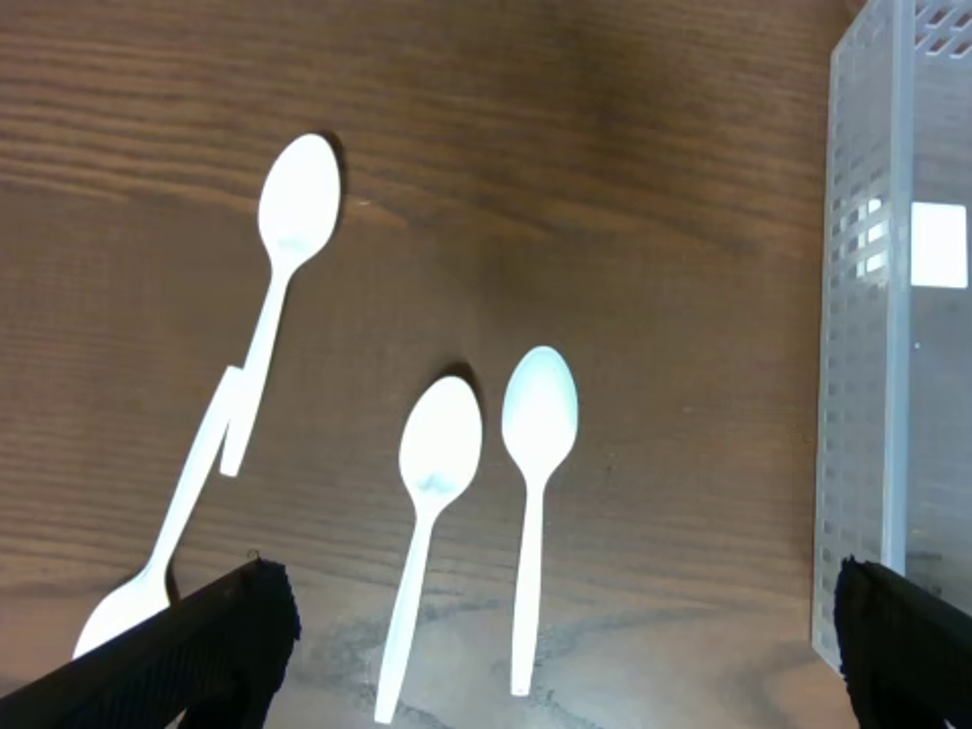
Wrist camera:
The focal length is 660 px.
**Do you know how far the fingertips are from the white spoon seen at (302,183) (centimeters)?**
about 28.5 centimeters

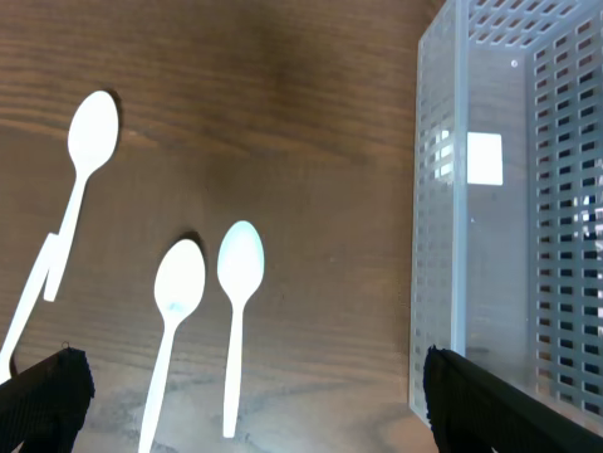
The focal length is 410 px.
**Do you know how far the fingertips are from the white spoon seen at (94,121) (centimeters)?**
about 28.7 centimeters

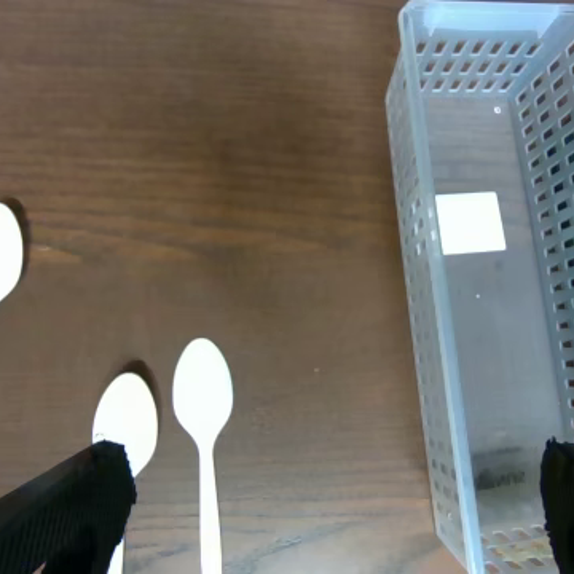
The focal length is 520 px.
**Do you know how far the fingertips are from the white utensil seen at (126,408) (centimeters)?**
about 25.5 centimeters

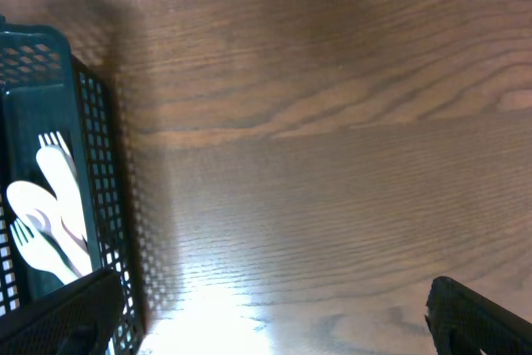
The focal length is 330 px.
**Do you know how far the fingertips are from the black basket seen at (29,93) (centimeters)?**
about 33.3 centimeters

